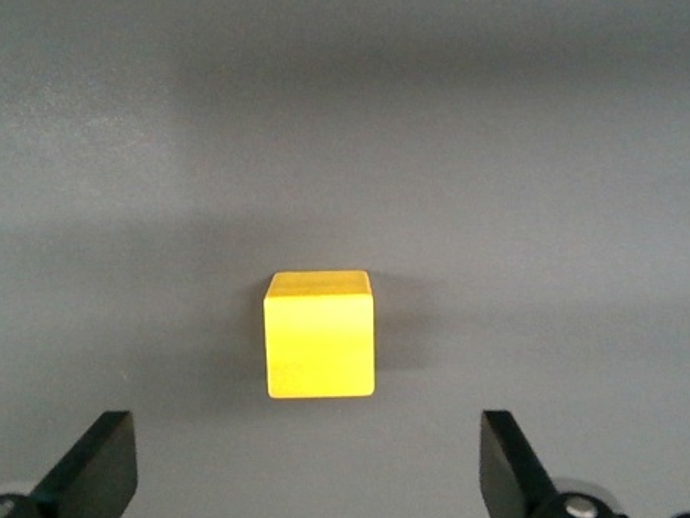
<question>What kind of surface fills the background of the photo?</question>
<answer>A plain grey surface</answer>
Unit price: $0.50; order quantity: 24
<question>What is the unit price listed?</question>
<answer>The unit price is $0.50.</answer>
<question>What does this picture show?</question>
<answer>A robot's wrist camera looks down at a single object, a yellow block, on a plain grey surface, with two dark gripper fingers at the bottom corners.</answer>
<question>i need the depth for the block near [320, 334]</question>
<answer>0.272 metres</answer>
